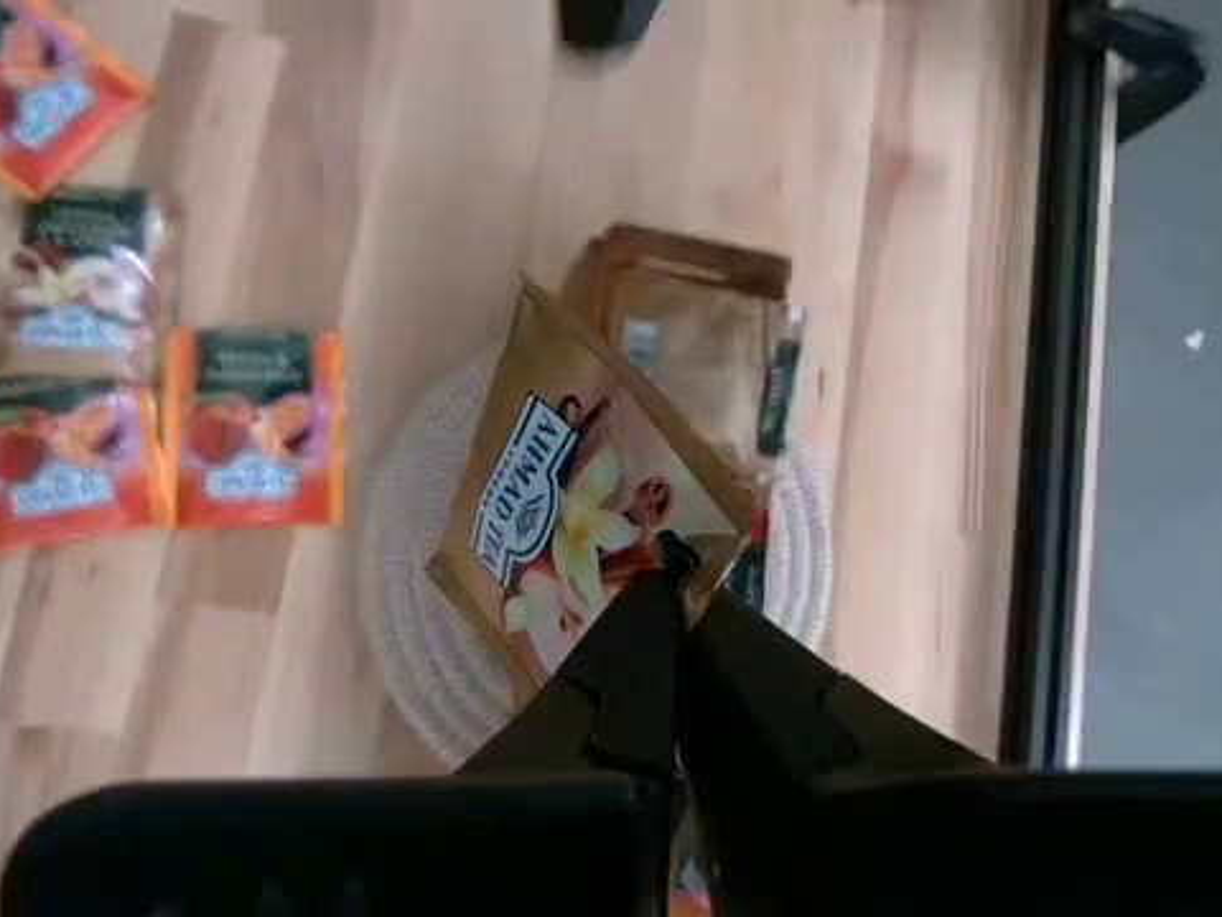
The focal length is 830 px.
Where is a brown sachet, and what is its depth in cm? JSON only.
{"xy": [596, 500], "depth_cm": 12.3}
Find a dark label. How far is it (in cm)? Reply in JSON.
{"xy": [87, 220], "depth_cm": 30.8}
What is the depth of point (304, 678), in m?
0.310
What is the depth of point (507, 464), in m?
0.141
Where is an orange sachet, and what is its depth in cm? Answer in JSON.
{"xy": [59, 467], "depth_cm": 29.4}
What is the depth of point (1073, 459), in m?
0.384
